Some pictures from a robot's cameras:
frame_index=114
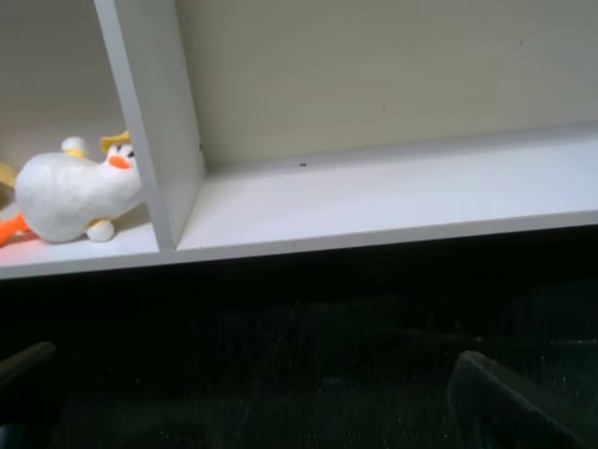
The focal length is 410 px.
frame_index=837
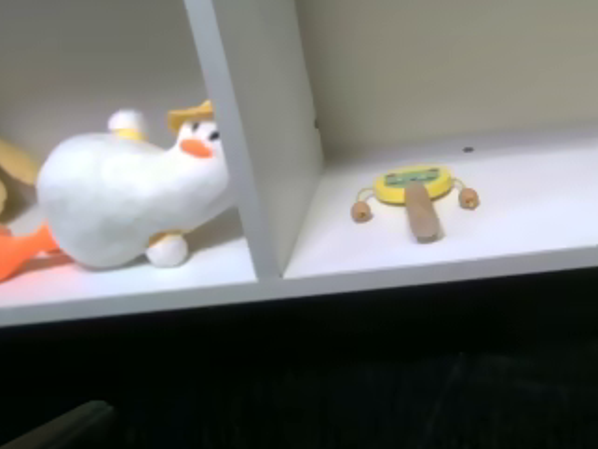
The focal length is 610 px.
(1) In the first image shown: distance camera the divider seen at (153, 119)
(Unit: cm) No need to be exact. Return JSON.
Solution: {"estimate_cm": 30}
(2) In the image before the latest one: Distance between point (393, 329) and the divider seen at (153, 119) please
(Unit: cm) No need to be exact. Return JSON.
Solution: {"estimate_cm": 26}
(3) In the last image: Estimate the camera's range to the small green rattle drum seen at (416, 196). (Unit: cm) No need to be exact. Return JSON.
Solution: {"estimate_cm": 37}
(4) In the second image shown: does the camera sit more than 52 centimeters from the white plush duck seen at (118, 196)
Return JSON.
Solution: {"estimate": false}
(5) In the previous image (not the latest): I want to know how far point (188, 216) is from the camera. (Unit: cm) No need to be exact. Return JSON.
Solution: {"estimate_cm": 36}
